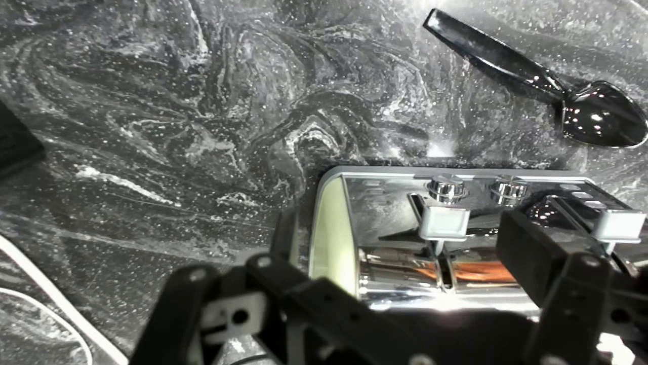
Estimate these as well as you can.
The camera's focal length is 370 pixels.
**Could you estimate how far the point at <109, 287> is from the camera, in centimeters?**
41.3

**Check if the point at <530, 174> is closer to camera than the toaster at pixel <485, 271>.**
No

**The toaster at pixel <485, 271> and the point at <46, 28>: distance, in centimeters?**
39.3

